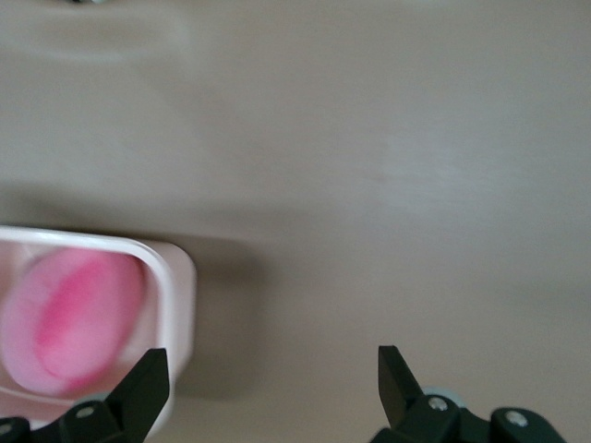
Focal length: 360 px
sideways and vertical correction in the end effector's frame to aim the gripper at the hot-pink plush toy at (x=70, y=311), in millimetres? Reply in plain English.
The in-plane displacement from the gripper axis to the hot-pink plush toy at (x=70, y=311) amounts to 242 mm to the left and 67 mm down.
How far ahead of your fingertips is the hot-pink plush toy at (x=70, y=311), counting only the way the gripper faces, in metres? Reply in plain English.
For the fingertips to be even with the hot-pink plush toy at (x=70, y=311), the arm must advance 0.230 m.
